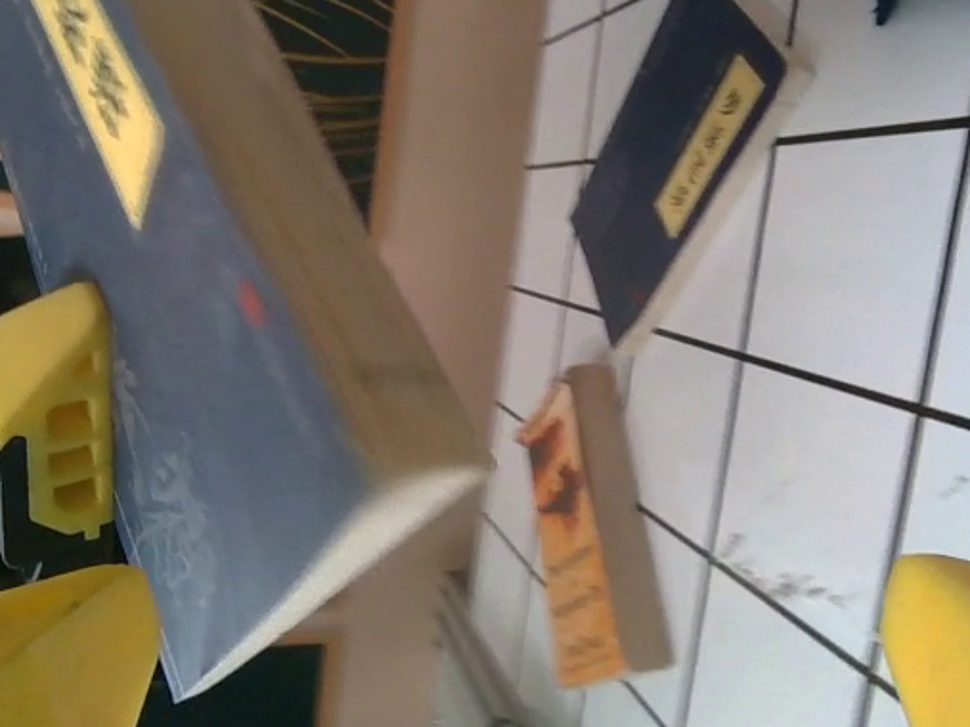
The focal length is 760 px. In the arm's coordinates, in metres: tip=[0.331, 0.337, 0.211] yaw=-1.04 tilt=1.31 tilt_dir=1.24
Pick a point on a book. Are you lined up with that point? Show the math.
Book: pixel (716, 85)
Where the gripper would land if lowered straight down: right of the picture
Gap right in the picture: about -0.159 m
Gap up in the picture: about 0.244 m
Picture right, in the arm's axes = (cos(yaw), sin(yaw)) = (cos(-1.04), sin(-1.04)) = (0.506, -0.862)
Picture up, in the arm's axes = (-sin(yaw), cos(yaw)) = (0.862, 0.506)
Move = gap right * picture right + gap up * picture up = -0.159 * (0.506, -0.862) + 0.244 * (0.862, 0.506) = (0.130, 0.261) m
New position = tip + move = (0.331, 0.337) + (0.130, 0.261) = (0.461, 0.598) m
Distance to move = sqrt(0.130^2 + 0.261^2) = 0.292 m
Lined up (within 0.02 m)? 0.292 >= 0.02, so no
